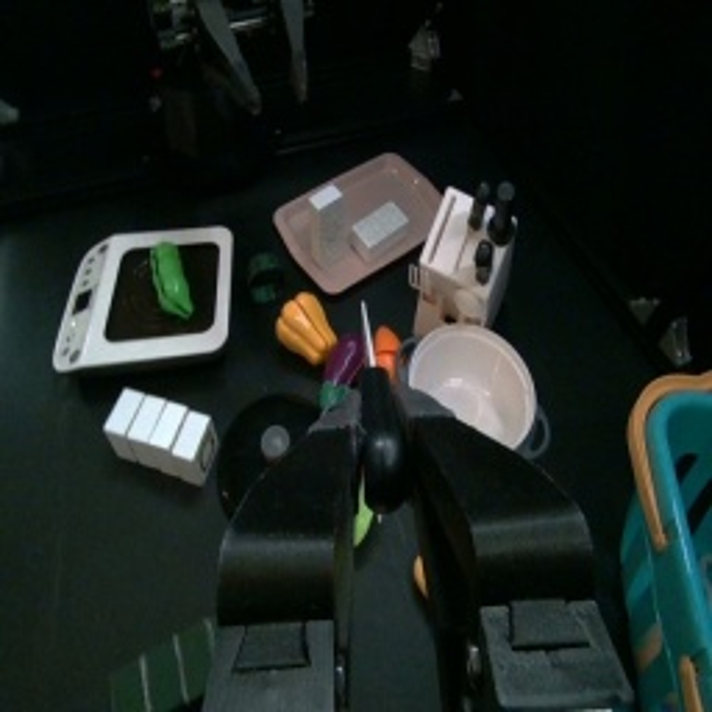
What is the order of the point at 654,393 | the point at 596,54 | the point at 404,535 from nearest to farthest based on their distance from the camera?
the point at 654,393 → the point at 404,535 → the point at 596,54

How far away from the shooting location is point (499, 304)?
51.9cm

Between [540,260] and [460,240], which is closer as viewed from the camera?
[460,240]

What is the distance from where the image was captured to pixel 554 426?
0.453m

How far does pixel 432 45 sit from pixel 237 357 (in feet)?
1.924

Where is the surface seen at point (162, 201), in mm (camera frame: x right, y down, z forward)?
(-278, -162, 617)

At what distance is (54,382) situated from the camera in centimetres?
45.7

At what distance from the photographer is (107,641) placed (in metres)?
0.336

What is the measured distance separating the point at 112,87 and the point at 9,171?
180 mm

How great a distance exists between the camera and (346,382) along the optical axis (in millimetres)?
444

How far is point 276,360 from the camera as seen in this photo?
480 millimetres

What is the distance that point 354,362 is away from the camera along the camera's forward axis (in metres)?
0.454

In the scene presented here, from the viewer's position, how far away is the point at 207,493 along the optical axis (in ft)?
1.317

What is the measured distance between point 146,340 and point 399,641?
1.057 ft

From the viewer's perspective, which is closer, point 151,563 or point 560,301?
point 151,563

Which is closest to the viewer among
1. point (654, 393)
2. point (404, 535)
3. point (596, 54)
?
point (654, 393)

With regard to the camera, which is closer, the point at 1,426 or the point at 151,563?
the point at 151,563

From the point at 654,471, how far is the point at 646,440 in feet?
0.066

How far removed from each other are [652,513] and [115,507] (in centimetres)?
42.5

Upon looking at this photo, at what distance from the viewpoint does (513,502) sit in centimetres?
7.9

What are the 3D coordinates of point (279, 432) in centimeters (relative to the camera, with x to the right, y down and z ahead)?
(-7.4, 5.5, 41.1)

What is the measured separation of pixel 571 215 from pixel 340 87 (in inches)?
16.38

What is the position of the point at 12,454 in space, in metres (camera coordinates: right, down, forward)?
(-0.330, 0.072, 0.412)
